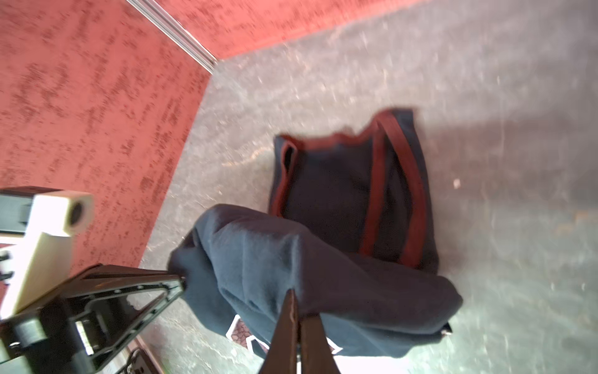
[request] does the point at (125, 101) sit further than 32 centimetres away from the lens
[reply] yep
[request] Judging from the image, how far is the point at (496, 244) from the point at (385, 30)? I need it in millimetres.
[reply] It's about 342 millimetres.
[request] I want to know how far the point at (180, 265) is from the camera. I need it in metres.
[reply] I'd estimate 0.211 metres.
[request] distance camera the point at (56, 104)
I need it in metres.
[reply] That's 0.464 metres.
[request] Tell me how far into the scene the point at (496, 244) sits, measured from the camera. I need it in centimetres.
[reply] Maybe 21.4 centimetres.
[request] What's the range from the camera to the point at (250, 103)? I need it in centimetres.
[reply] Around 51.1 centimetres.
